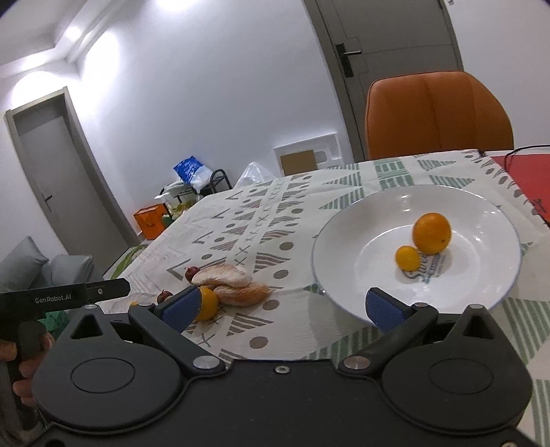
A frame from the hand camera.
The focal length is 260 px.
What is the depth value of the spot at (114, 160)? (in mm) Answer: 2256
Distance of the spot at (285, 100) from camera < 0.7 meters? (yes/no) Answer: no
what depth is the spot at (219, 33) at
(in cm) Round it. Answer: 136
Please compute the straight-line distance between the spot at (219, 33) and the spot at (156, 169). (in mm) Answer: 1362
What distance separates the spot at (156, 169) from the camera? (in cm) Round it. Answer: 217
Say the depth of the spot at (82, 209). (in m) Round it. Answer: 2.07
